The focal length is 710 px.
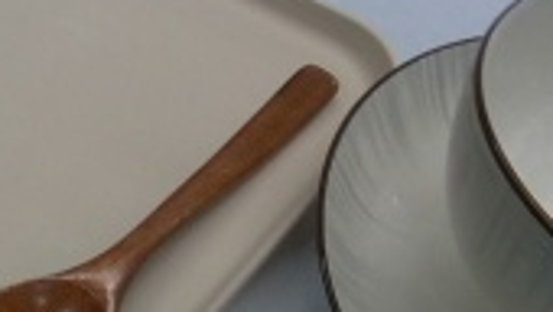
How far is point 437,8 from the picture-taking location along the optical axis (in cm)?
30.7

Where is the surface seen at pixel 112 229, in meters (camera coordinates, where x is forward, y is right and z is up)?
(0.205, -0.049, -0.022)

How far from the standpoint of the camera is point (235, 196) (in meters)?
0.219

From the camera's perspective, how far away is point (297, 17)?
0.913 feet

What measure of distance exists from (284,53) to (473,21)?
8.6cm

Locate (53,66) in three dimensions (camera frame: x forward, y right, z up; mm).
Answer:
(248, -79, 31)

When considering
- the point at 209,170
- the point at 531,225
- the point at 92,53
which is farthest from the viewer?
the point at 92,53

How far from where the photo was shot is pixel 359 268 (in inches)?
7.46

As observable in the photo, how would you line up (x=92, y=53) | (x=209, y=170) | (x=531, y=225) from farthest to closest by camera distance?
(x=92, y=53) → (x=209, y=170) → (x=531, y=225)

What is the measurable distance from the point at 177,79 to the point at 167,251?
7.4 cm

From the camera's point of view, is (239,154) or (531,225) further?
(239,154)

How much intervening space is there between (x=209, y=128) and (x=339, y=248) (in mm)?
75

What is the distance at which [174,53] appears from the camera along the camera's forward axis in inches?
10.27

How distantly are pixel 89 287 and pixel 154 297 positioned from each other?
0.066ft

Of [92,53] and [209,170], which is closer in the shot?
[209,170]

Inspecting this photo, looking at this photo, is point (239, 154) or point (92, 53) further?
point (92, 53)

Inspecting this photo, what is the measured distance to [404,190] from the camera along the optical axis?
0.219m

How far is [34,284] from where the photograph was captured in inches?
6.92

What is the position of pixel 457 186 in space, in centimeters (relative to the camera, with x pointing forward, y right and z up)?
(16.5, 4.0, -0.7)

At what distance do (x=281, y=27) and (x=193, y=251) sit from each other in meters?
0.110

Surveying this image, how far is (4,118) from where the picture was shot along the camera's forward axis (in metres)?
0.229

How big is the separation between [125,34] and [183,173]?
71 millimetres

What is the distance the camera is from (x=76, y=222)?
205 mm
